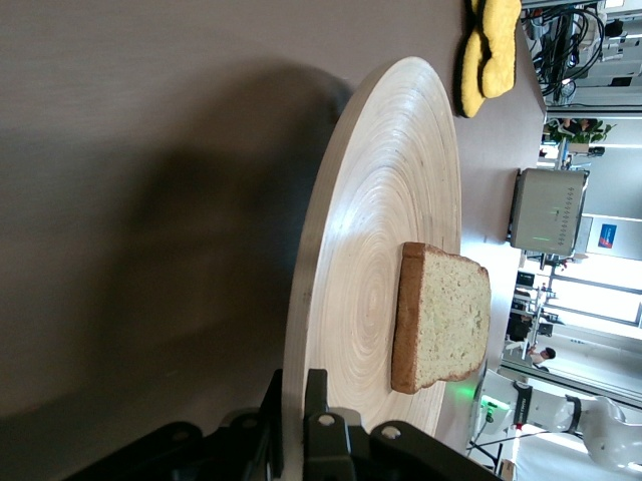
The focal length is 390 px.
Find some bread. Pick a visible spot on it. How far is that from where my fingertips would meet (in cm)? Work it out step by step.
Where the fingertips would meet: at (299, 391), depth ≈ 16.4 cm
Bread: at (444, 288), depth ≈ 32.2 cm
Forward = object depth − fingertip depth = 32.2 − 16.4 = 15.8 cm
Right of the fingertips ≈ 11.0 cm
Down from the fingertips ≈ -2.6 cm
Distance = √(forward² + right² + down²) = √(15.8² + 11.0² + (-2.6)²) = 19.4 cm
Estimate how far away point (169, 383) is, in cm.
17.3
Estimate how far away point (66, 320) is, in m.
0.13
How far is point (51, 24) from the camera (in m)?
0.11
